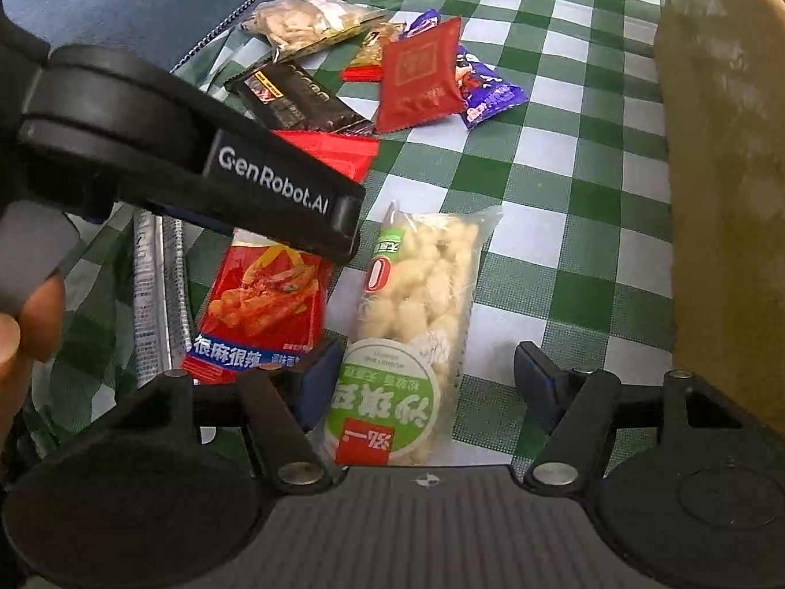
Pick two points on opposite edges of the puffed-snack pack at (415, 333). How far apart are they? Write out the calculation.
Real size: about 3.5 cm
Opposite edges: (355, 320), (464, 345)
Size in pixels = sqrt((464 - 355)^2 + (345 - 320)^2) = 112 px
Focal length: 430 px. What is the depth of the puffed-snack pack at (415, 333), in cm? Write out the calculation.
Depth = focal length * real size / size in pixels = 430 * 3.5 / 112 = 13.4 cm
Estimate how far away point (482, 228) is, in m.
0.158
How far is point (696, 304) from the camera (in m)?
0.152
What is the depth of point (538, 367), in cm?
11.3
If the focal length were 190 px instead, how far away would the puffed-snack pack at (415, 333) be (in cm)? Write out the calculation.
Depth = focal length * real size / size in pixels = 190 * 3.5 / 112 = 5.9 cm
